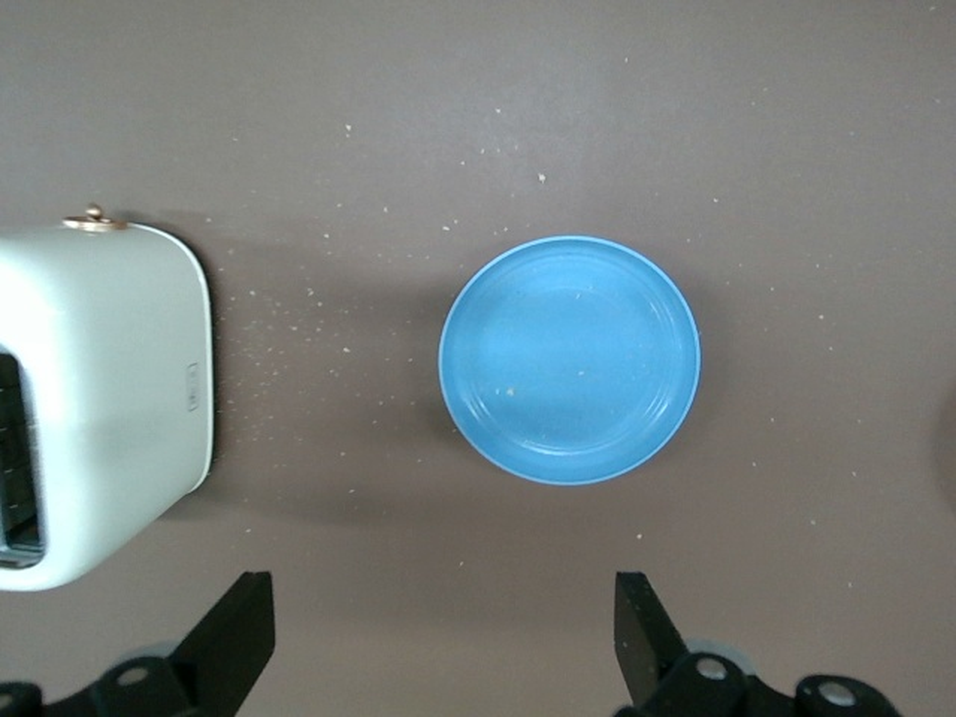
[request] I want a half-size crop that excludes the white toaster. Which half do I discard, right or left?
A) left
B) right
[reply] A) left
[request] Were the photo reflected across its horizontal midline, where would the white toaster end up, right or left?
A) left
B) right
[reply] A) left
